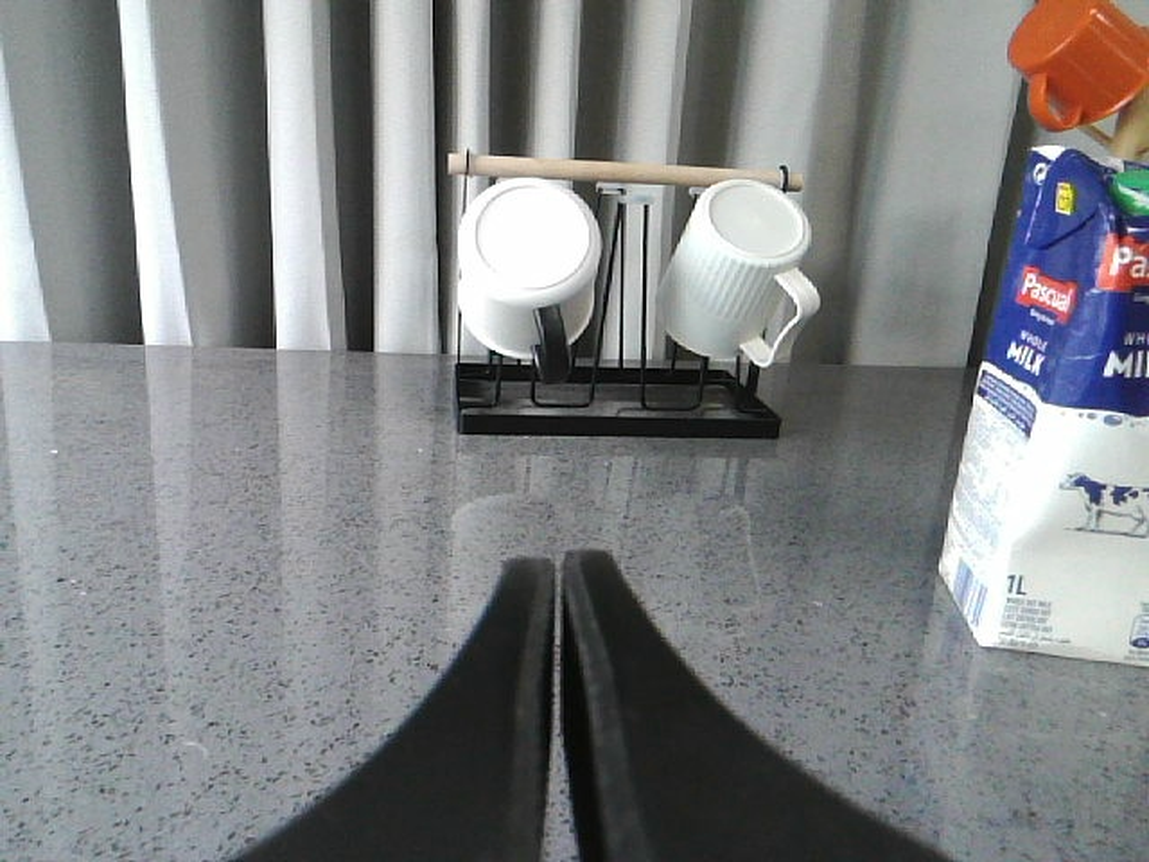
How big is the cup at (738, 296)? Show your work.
Real size ≈ 11.7 cm
Endpoints: (711, 358), (784, 195)
Apparent size = √((784 - 711)² + (358 - 195)²) = 179 px
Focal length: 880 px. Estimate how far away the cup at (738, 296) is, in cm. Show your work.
Depth = focal length · real size / apparent size = 880 · 11.7 / 179 = 57.5 cm
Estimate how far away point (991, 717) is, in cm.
32.8
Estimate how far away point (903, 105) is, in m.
0.773
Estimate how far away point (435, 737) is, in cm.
7.2
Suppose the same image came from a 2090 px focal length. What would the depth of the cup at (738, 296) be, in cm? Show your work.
Depth = focal length · real size / apparent size = 2090 · 11.7 / 179 = 136.6 cm
